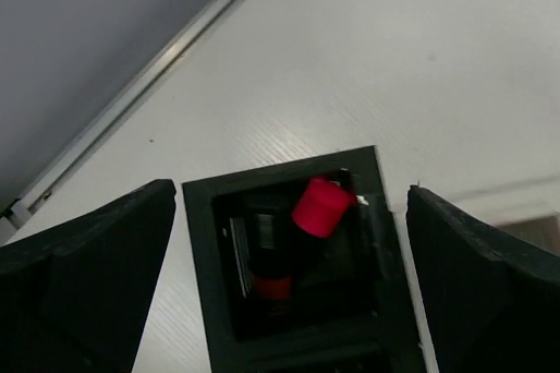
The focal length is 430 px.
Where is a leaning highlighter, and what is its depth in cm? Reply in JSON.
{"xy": [320, 205], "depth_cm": 25.4}
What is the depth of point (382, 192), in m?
0.22
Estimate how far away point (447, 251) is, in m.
0.11
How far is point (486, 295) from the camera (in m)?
0.08
